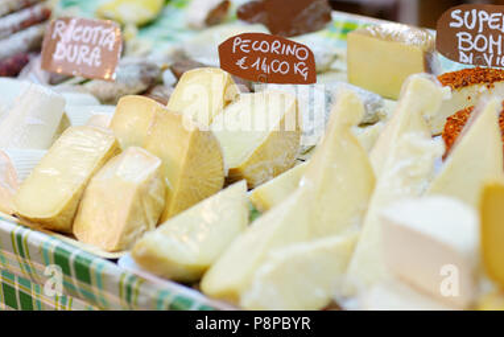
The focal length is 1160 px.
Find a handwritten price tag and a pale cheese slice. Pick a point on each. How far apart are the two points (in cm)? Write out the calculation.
Handwritten price tag: at (268, 58), depth ≈ 144.0 cm
Pale cheese slice: at (185, 160), depth ≈ 125.7 cm
Difference in the image plane ≈ 15.2 cm
Depth difference = 144.0 - 125.7 = 18.3 cm
Total distance = √(difference in the image plane² + depth difference²) = √(15.2² + 18.3²) = 23.8 cm
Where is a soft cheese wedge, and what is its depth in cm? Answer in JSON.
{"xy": [396, 176], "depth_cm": 115.7}
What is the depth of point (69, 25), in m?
1.68
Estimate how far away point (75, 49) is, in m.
1.67
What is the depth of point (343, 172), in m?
1.17
